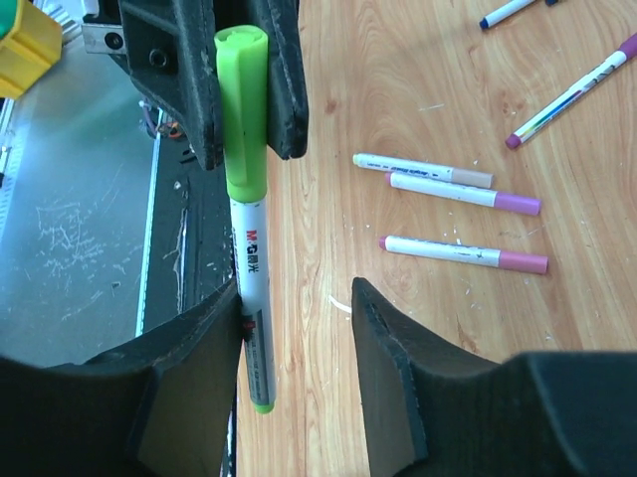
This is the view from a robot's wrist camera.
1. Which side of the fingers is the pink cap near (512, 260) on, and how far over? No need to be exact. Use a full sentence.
The horizontal offset in the image from the tool tip to the pink cap near (512, 260) is 146 mm right.
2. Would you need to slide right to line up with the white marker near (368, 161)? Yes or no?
Yes.
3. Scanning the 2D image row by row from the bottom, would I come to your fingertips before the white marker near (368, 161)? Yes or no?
Yes.
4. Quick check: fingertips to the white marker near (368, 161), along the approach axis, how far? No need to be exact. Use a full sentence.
The remaining forward travel before the fingers are even with the white marker near (368, 161) is 199 mm.
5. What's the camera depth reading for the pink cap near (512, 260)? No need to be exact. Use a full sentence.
Seen from the camera, the pink cap near (512, 260) lies at a depth of 274 mm.
